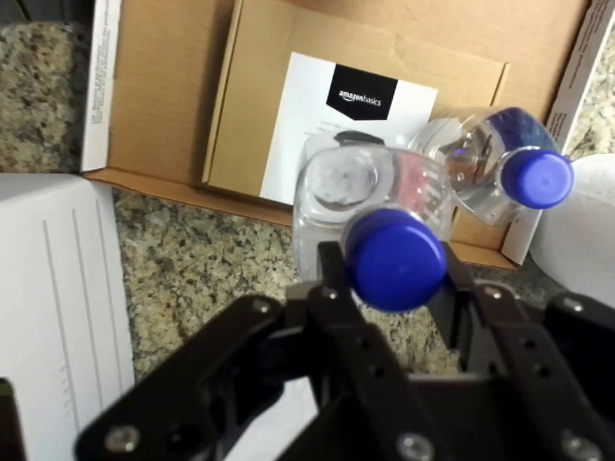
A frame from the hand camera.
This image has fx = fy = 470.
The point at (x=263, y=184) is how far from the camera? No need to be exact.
Its depth is about 16 inches.
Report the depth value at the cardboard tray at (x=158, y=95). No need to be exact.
Its depth is about 17 inches.
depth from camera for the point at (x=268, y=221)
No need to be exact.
Around 16 inches.
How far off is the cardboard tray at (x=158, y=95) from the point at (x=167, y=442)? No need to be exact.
Straight line: 16 inches.
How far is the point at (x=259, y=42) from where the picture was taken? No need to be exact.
Looks like 15 inches.
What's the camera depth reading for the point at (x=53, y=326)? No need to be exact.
I'd say 14 inches.
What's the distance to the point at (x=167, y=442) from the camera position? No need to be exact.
3 inches.
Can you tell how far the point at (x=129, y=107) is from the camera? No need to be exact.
Approximately 17 inches.
